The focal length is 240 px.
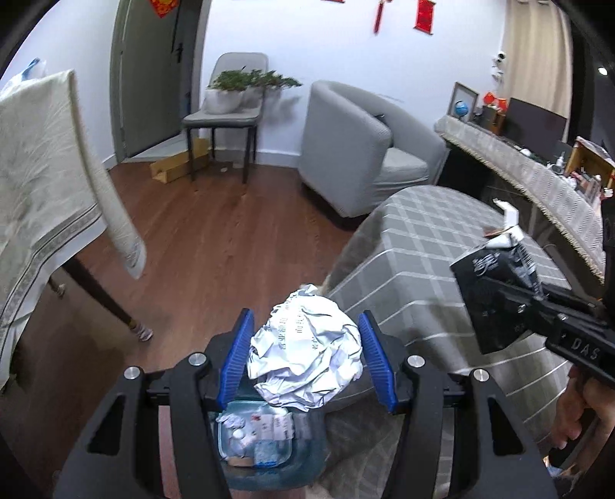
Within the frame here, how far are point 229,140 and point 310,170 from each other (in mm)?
756

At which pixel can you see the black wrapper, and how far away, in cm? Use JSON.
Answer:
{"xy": [492, 280], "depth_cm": 11.9}

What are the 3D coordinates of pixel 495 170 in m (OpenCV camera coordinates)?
(1.040, -0.463, 0.923)

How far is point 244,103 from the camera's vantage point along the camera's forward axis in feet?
3.818

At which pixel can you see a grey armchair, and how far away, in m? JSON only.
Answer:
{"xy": [357, 153], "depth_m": 0.880}

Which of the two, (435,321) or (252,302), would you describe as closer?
(435,321)

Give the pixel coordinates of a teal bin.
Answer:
(269, 457)

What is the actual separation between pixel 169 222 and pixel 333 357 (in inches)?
45.33

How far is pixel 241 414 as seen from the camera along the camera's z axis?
48.6cm

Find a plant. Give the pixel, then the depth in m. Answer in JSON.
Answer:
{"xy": [226, 111], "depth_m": 1.070}

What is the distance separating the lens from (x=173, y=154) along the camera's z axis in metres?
1.620

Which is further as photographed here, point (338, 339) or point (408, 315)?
point (408, 315)

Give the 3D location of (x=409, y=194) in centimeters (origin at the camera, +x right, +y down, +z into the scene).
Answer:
(16.5, -9.6, 34.3)

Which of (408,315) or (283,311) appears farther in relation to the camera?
(408,315)

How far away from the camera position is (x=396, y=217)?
279 mm

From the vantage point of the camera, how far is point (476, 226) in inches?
12.57

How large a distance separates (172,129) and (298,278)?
7.552 feet

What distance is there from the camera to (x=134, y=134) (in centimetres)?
155.0

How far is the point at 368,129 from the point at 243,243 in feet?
2.242

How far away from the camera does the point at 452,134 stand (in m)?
1.255

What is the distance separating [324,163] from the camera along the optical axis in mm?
1067
